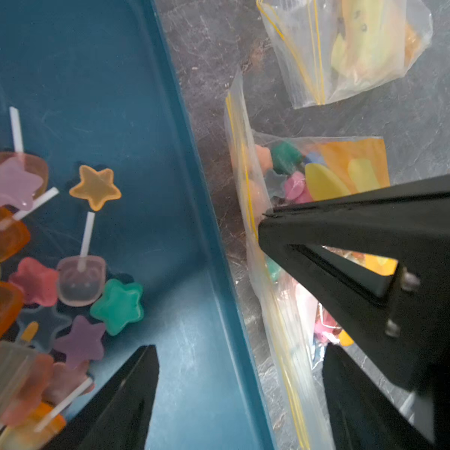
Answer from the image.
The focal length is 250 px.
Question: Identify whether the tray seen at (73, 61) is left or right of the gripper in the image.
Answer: Left

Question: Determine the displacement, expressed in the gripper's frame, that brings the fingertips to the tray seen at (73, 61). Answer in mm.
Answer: Left by 93 mm, up by 97 mm, forward by 102 mm

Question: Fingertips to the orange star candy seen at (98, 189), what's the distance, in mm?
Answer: Roughly 110 mm

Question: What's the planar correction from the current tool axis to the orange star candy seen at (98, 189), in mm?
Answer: Left by 77 mm, up by 38 mm

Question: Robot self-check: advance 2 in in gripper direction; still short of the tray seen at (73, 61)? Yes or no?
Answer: Yes

